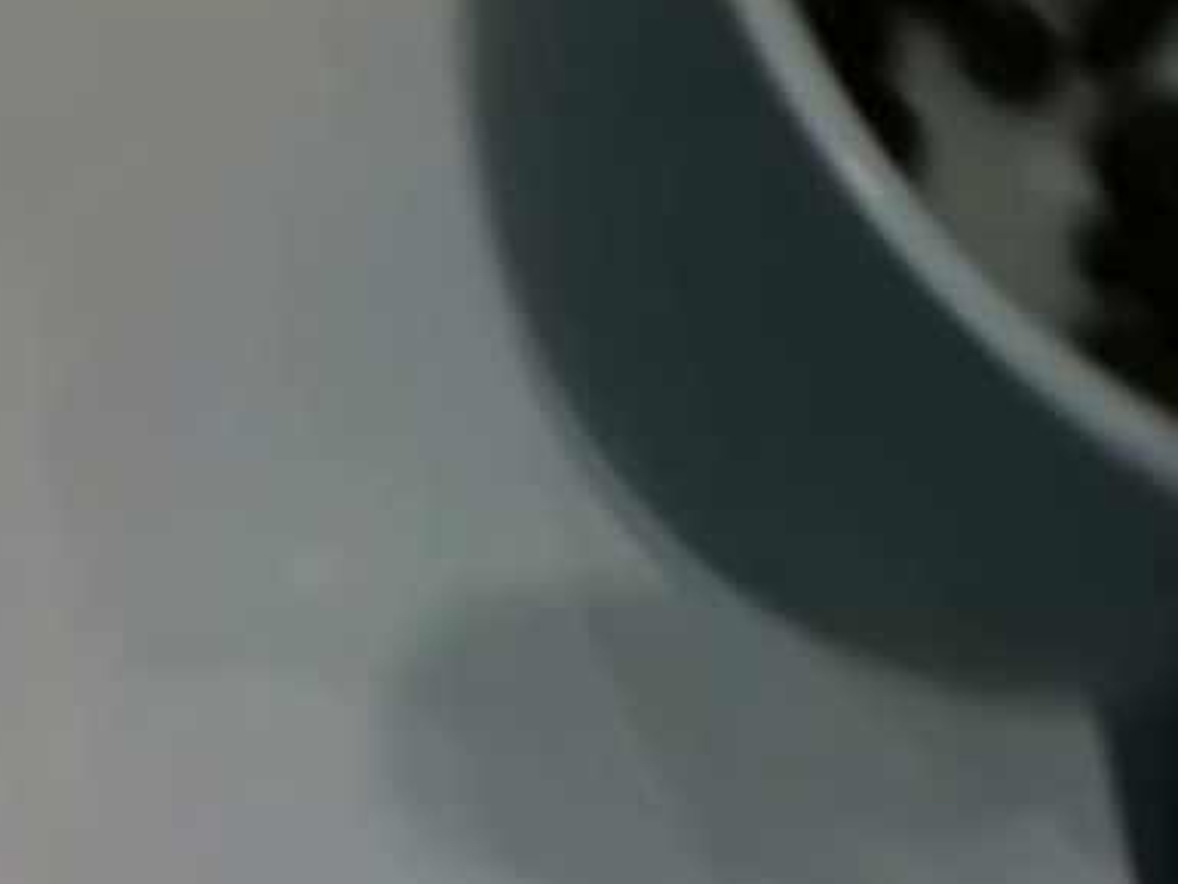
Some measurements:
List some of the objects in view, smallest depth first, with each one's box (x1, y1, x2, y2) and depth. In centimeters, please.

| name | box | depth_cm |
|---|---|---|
| coffee bean | [844, 77, 926, 175] | 18.2 |
| coffee bean | [1077, 218, 1175, 295] | 18.6 |

